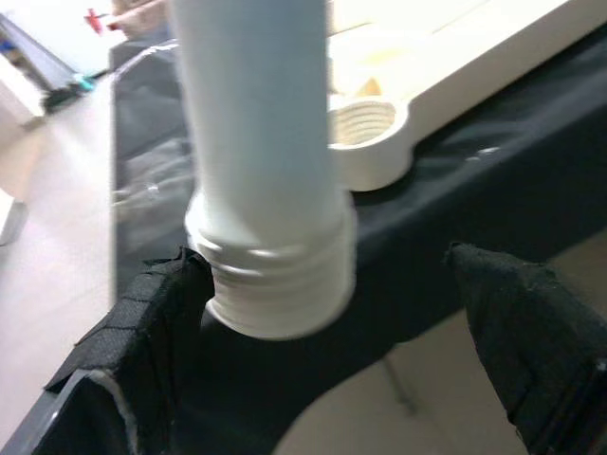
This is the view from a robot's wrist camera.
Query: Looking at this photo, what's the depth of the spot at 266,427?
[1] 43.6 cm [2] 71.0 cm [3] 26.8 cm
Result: [3]
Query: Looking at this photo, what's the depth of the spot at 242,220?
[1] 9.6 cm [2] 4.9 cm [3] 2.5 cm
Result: [1]
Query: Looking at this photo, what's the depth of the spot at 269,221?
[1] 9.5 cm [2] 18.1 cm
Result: [1]
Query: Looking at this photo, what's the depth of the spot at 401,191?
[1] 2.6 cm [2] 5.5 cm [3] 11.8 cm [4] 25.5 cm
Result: [4]
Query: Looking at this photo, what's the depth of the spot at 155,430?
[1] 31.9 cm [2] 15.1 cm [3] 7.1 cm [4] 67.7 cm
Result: [3]
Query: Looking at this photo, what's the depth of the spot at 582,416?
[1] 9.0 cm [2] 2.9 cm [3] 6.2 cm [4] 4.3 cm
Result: [3]
